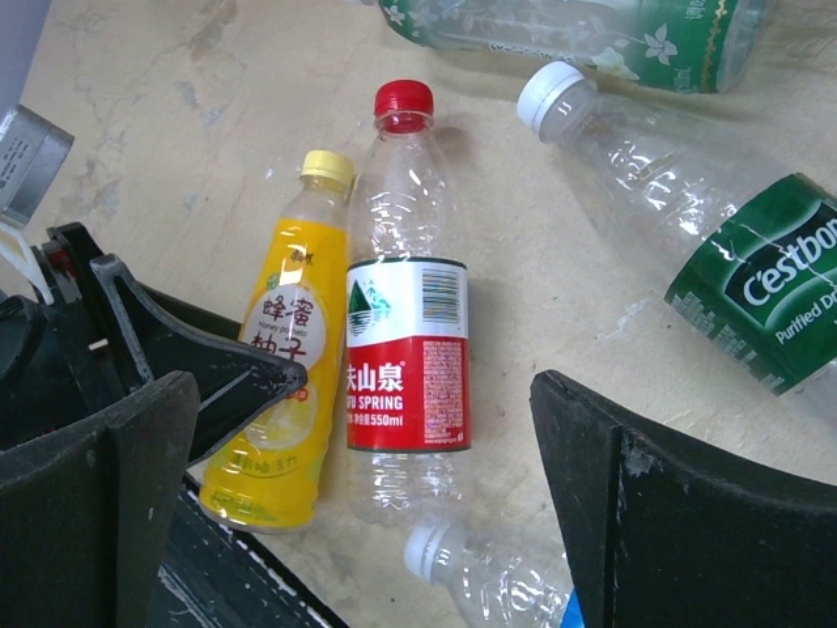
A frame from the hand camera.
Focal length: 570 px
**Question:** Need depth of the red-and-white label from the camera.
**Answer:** 26.5 cm.

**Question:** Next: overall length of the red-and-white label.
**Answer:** 8.8 cm.

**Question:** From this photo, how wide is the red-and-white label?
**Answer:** 5.7 cm.

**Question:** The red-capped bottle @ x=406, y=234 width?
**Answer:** 5.8 cm.

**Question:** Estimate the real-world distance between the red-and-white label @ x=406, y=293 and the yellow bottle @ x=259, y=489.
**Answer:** 12.9 cm.

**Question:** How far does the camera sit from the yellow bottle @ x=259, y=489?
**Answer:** 29.6 cm.

